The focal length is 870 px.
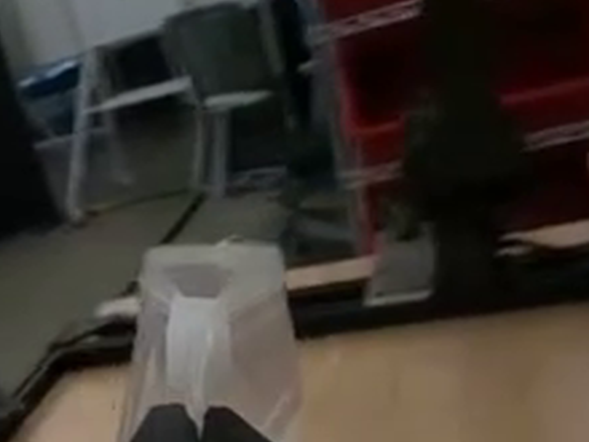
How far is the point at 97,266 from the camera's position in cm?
389.6

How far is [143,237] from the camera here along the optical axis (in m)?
4.204

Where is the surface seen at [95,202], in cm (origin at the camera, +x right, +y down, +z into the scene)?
(-116.8, -11.4, 497.0)

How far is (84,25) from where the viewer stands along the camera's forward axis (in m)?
4.697

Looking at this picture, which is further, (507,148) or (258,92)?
(258,92)

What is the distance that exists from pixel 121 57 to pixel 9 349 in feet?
7.447

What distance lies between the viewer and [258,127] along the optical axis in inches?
122.87

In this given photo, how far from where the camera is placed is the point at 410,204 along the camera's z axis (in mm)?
712

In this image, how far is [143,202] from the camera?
4.912 m

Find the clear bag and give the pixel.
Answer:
[202,357]

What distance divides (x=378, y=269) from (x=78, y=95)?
169.35 inches

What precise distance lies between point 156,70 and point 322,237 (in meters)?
2.049

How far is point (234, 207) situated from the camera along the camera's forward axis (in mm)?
4107

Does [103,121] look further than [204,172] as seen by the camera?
Yes

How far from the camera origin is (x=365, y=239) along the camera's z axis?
6.914 ft

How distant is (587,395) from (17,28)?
465.4 centimetres

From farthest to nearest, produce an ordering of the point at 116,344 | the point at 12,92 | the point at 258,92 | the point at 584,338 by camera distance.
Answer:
the point at 12,92
the point at 258,92
the point at 116,344
the point at 584,338

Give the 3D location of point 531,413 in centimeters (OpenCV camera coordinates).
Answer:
(14.0, 11.8, 55.3)
